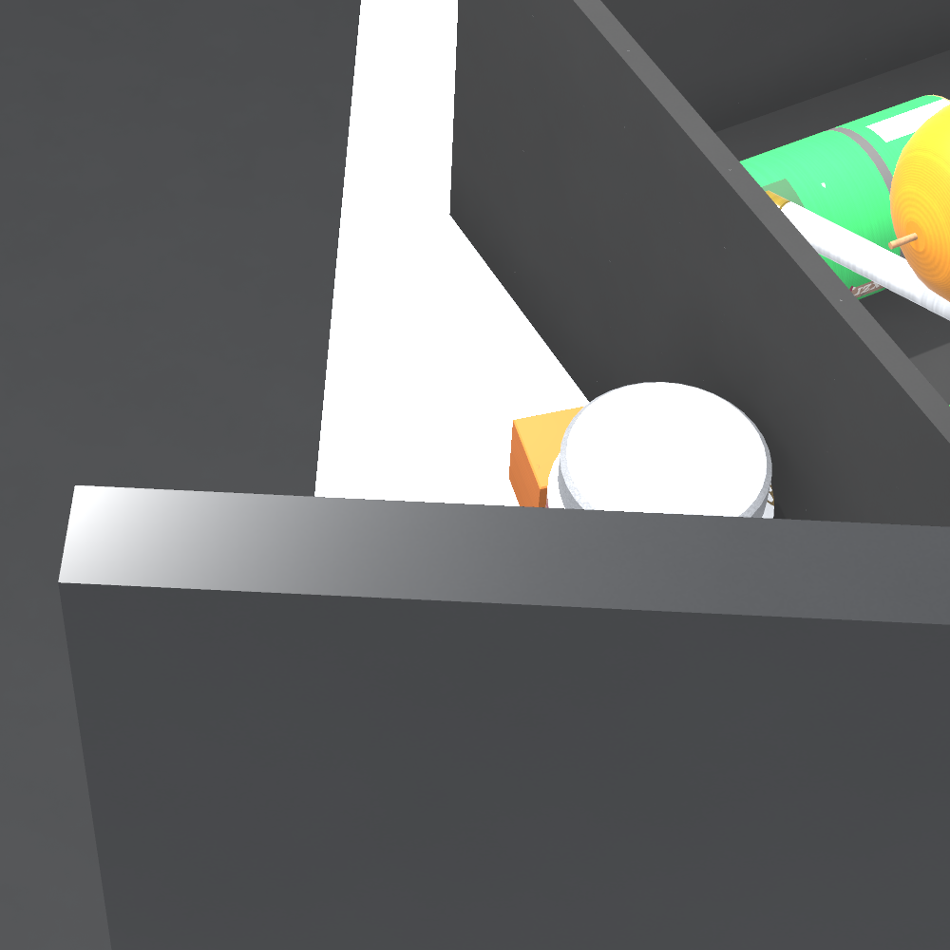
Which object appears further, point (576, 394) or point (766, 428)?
point (576, 394)

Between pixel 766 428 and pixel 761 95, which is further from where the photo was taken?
pixel 761 95

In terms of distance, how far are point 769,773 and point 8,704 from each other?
1485 mm

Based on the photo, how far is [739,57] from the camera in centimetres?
104.5

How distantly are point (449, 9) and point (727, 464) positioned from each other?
36.6 cm

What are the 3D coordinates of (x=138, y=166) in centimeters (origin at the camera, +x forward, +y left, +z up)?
(223.4, 29.5, 27.0)

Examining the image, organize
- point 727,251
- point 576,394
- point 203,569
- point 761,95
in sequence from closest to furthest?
point 203,569 < point 727,251 < point 576,394 < point 761,95

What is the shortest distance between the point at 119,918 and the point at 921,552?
171 millimetres

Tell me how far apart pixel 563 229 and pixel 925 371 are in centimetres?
15.8

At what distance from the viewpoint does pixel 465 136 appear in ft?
3.260

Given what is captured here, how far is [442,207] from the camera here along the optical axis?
1041mm

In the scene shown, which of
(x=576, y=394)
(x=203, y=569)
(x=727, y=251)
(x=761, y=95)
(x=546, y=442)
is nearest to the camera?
(x=203, y=569)

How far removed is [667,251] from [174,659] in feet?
1.564

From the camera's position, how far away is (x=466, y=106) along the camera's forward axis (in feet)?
3.223

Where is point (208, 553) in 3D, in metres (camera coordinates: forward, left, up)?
(0.407, 0.043, -0.013)

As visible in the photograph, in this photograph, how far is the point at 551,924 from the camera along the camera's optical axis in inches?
18.84

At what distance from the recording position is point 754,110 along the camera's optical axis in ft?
3.526

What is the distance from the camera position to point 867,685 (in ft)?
1.367

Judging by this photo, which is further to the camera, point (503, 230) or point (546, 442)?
point (503, 230)

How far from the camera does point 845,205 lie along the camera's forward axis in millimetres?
959

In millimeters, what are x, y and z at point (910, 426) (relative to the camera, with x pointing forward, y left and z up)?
(760, -130, 15)

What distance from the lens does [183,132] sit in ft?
7.430

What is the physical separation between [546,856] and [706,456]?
38.6cm
